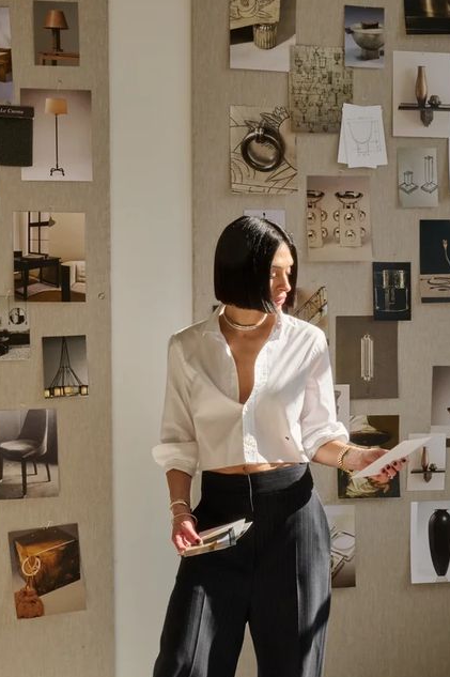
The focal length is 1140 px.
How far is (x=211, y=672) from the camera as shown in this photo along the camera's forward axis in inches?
113

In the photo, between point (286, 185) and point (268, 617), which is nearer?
point (268, 617)

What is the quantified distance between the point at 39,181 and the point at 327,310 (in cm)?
96

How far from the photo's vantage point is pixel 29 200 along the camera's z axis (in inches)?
128

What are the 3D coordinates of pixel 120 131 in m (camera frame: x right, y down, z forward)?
(-0.30, -0.60, 3.33)

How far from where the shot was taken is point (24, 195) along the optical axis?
3.24 m

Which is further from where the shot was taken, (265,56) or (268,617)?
(265,56)

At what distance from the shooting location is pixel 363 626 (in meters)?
3.59

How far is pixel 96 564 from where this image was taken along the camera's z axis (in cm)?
334

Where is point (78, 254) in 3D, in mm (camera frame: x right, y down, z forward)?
(-423, -243, 3294)

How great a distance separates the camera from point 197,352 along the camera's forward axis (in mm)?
2950

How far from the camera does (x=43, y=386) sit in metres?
3.27

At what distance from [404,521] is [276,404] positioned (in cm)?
94

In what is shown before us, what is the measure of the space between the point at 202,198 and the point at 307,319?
491 mm

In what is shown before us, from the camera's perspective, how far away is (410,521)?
3.62 meters

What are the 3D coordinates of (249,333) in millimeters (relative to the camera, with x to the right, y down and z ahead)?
(63, -13, 2953)

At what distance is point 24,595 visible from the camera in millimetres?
3264

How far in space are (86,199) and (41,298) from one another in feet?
1.03

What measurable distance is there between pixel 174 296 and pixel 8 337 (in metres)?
0.51

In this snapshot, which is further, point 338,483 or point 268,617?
point 338,483

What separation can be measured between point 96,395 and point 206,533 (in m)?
0.78
